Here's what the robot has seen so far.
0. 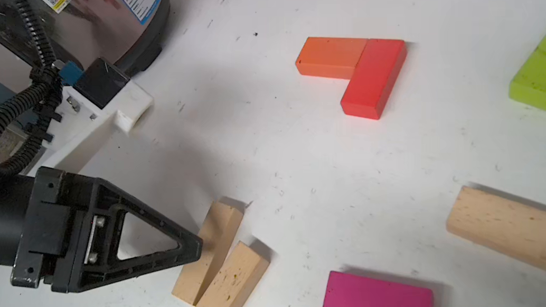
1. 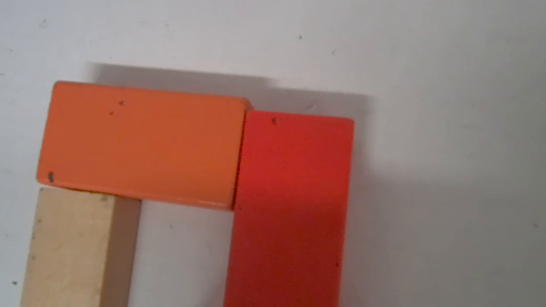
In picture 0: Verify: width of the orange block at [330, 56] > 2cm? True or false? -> true
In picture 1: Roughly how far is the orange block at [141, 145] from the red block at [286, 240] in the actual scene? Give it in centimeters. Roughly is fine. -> approximately 5cm
